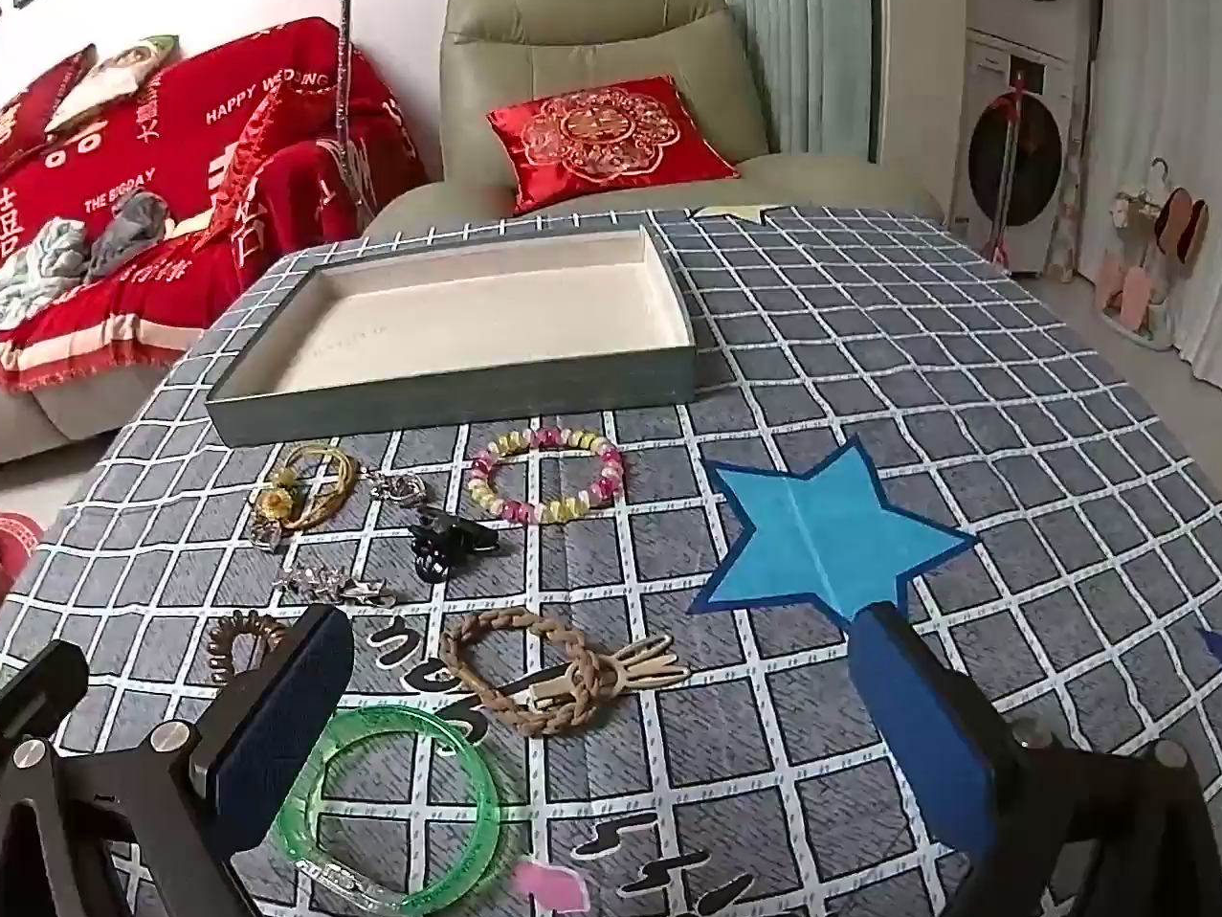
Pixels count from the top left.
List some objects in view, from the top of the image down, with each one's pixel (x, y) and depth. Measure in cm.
- white washing machine: [994, 66], 122.8 cm
- red cushion: [636, 133], 101.3 cm
- gray rectangular tray: [495, 328], 39.4 cm
- colorful beaded bracelet: [603, 490], 26.0 cm
- black hair claw clip: [443, 542], 23.2 cm
- brown coil hair tie: [267, 631], 20.8 cm
- brown braided hair tie: [588, 699], 18.0 cm

